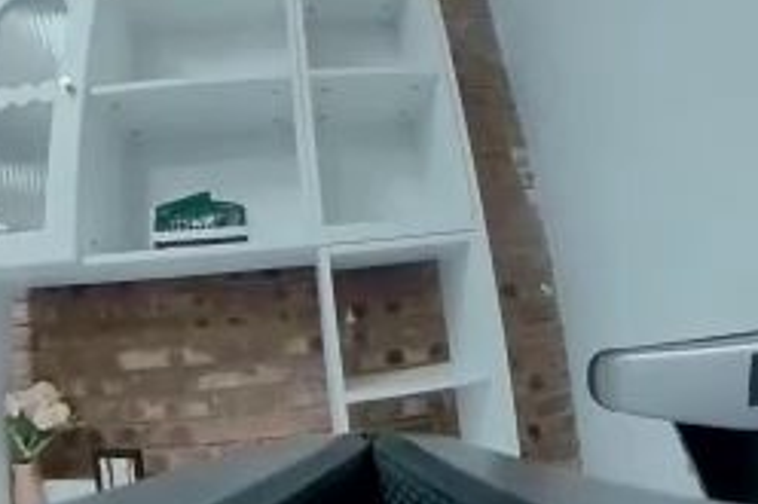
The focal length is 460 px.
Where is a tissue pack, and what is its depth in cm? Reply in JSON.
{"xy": [197, 224], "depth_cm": 75.0}
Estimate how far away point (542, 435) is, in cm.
103.8
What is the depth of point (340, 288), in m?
1.048
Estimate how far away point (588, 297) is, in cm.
100.7
